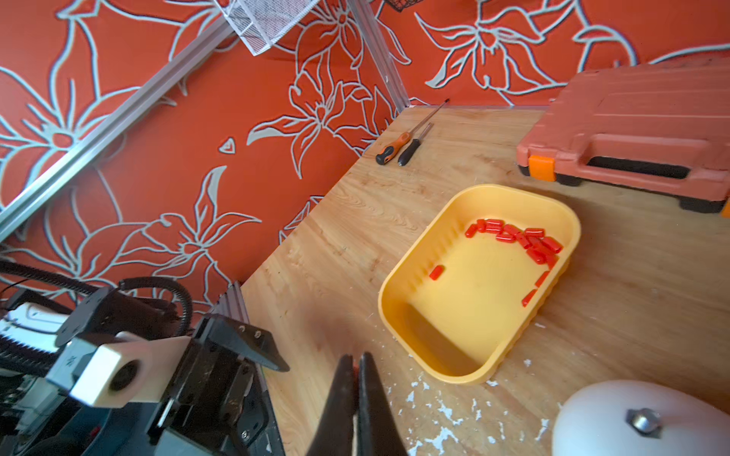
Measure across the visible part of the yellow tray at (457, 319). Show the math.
Physical span ≈ 16.9 cm
Edge pixels: (422, 234), (534, 316)
Span in pixels = √((534 - 422)² + (316 - 234)²) = 139 px
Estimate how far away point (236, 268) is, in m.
0.746
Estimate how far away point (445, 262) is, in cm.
41.5
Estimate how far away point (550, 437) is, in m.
0.246
